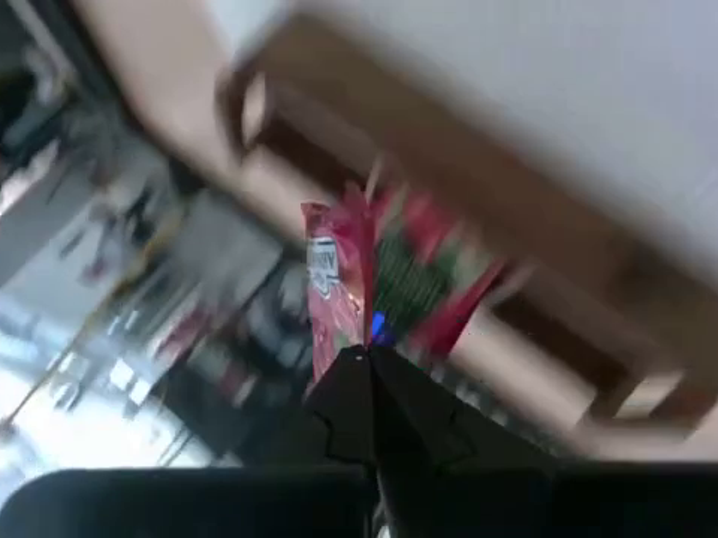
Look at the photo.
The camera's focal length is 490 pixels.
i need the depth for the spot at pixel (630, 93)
16.9 centimeters, roughly.
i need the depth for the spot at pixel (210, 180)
56.4 centimeters, roughly.
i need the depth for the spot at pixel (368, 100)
22.8 centimeters, roughly.
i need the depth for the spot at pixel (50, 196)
363.5 centimeters, roughly.
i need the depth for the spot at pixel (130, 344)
315.1 centimeters, roughly.
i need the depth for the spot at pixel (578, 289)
21.1 centimeters, roughly.
